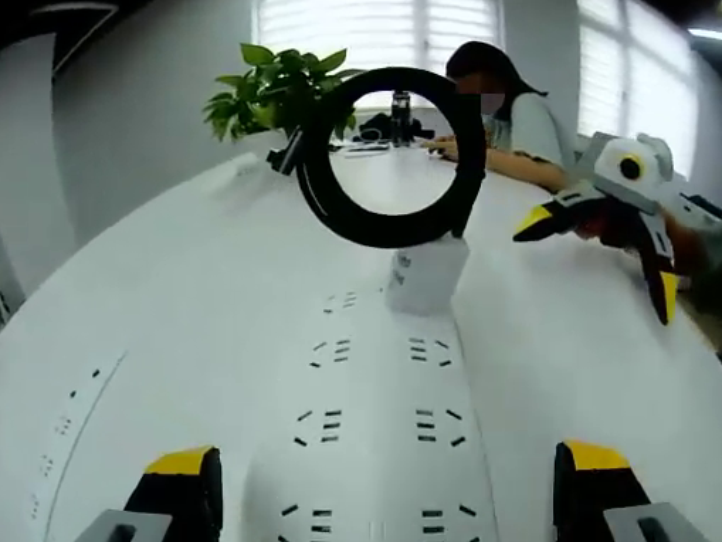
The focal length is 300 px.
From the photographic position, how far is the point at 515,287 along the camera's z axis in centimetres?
24.2

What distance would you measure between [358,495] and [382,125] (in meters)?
1.31

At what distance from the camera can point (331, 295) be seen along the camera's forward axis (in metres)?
0.25

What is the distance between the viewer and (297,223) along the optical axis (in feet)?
1.31

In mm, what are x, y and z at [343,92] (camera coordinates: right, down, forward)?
(-9, -86, 126)

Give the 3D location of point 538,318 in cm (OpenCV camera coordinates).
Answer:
(13.8, 3.4, 20.3)

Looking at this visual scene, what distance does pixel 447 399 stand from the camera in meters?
0.12

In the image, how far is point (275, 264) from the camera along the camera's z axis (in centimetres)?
30.3

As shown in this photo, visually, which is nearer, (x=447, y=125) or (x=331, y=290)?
(x=331, y=290)

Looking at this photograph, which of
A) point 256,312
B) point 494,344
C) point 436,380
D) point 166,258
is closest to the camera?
point 436,380

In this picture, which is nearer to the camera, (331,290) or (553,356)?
(553,356)

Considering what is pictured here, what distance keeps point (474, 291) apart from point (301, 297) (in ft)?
0.48

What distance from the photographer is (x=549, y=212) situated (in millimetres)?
253

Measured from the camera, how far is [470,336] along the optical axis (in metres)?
0.19

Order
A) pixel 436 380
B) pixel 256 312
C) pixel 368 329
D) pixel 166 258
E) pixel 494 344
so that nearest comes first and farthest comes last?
pixel 436 380 < pixel 368 329 < pixel 494 344 < pixel 256 312 < pixel 166 258

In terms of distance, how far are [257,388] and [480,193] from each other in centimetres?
46.7

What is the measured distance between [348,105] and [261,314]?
170 millimetres

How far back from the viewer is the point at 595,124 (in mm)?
1643

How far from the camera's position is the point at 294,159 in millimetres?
136

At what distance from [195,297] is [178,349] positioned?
7.4cm

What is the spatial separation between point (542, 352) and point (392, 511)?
152 mm

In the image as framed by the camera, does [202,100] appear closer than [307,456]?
No

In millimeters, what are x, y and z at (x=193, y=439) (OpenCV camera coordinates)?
(-101, 93, 135)
